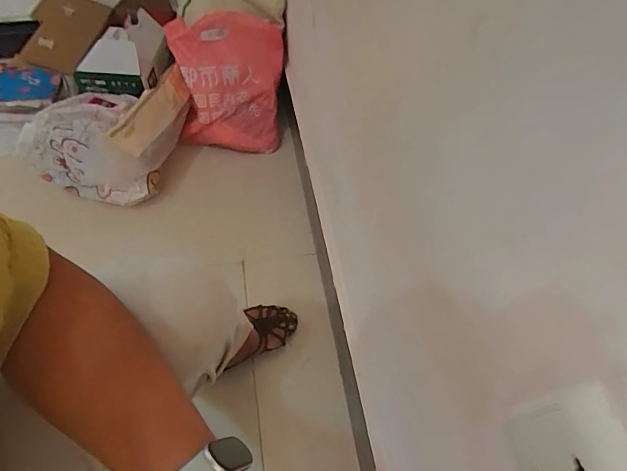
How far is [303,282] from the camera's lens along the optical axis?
82.9 centimetres

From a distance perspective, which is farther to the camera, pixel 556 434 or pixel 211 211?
pixel 211 211

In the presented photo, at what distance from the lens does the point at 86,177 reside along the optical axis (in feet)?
2.789

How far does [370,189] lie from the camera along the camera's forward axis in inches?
30.25

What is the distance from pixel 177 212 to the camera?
91.7cm

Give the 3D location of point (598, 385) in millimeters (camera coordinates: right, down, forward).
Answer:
(121, 65, 183)

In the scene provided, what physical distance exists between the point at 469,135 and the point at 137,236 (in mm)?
661

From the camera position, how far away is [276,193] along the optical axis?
0.991m

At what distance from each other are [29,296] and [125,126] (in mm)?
708

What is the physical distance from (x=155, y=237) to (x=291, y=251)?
28.6 cm

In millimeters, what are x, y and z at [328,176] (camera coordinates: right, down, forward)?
(25, -109, 825)

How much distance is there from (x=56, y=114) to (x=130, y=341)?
2.357 feet

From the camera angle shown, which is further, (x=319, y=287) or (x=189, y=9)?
(x=189, y=9)

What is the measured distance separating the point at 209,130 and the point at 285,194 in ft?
0.741

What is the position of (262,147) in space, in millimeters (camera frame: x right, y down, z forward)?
(-128, -208, 1051)

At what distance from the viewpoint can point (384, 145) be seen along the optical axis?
2.463ft

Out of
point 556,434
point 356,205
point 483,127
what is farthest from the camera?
point 356,205

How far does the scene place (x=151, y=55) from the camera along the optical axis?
1018 millimetres

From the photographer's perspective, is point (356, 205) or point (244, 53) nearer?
point (356, 205)

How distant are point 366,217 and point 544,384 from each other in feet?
1.888

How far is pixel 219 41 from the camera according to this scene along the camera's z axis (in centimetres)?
93.9

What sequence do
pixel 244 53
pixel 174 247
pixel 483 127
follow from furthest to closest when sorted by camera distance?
pixel 244 53
pixel 174 247
pixel 483 127

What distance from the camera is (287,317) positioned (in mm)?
761
